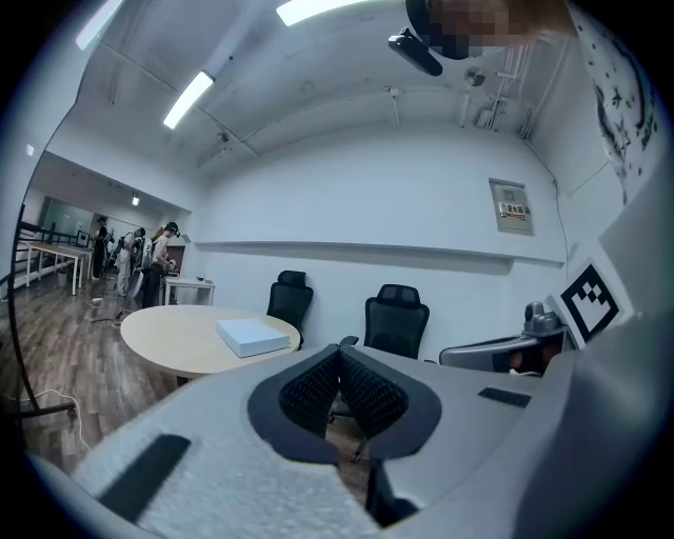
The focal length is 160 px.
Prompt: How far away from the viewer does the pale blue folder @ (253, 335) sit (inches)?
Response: 23.9 in.

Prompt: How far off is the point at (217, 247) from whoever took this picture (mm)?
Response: 2410 mm.

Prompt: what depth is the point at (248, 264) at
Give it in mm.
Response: 2040 mm.

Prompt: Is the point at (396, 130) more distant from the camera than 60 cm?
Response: Yes.

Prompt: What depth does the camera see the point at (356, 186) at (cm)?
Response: 149.0 cm.

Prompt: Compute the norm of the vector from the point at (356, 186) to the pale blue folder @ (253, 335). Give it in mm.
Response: 1512 mm.

